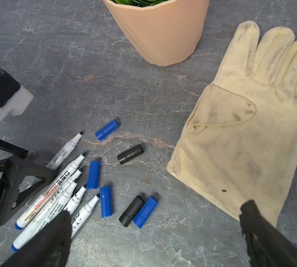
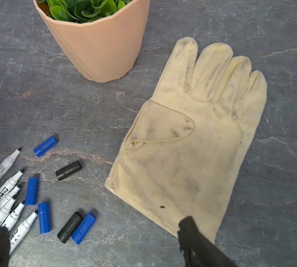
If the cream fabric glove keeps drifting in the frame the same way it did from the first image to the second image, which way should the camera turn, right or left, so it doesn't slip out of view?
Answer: left
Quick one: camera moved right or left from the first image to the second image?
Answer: right
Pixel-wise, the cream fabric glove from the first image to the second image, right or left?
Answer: left
